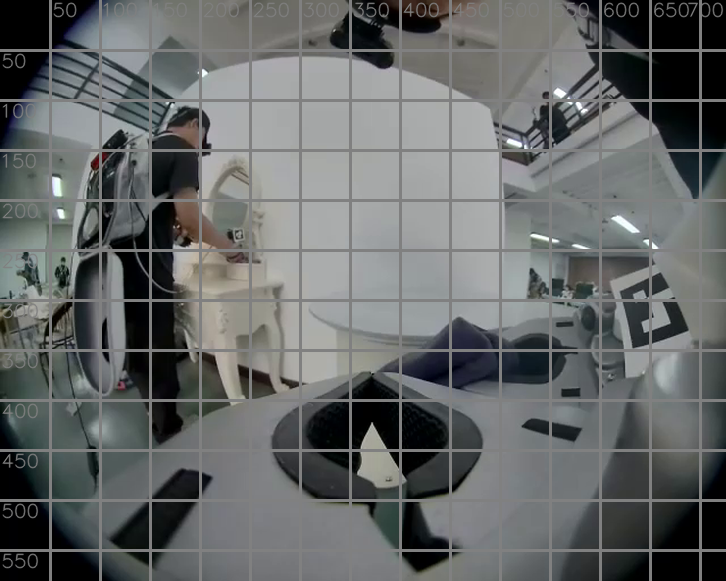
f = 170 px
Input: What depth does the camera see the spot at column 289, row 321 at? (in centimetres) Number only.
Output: 94.0
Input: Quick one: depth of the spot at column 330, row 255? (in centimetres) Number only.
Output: 87.4
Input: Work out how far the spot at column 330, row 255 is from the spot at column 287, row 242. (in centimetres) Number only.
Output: 26.4
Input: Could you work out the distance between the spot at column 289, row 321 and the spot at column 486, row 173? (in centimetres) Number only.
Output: 141.6
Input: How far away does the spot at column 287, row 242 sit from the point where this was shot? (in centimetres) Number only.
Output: 88.4
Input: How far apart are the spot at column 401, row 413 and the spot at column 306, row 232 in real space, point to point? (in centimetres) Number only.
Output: 93.5
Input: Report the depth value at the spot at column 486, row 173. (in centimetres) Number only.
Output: 74.0
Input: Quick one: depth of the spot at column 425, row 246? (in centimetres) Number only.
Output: 82.9
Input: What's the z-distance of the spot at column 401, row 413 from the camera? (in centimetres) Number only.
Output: 7.7
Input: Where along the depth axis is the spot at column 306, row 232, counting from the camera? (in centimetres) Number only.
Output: 86.8
